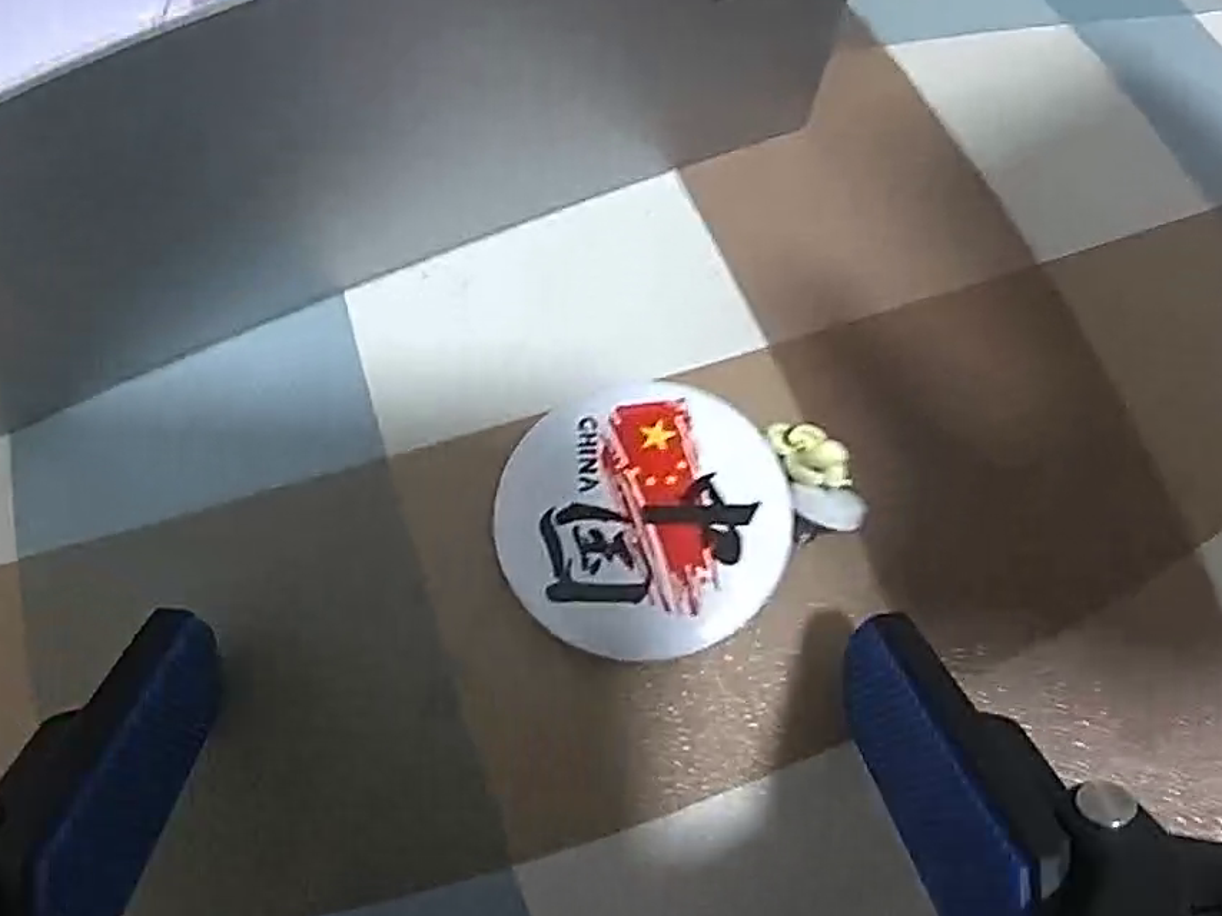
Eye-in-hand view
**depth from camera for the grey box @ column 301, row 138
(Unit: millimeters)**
112 mm.

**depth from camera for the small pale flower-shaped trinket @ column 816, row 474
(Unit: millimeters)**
123 mm.

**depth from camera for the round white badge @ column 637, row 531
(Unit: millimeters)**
121 mm.

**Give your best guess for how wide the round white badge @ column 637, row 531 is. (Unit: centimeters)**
4.3 cm.

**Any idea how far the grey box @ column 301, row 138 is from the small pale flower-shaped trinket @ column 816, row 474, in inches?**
3.4 in.

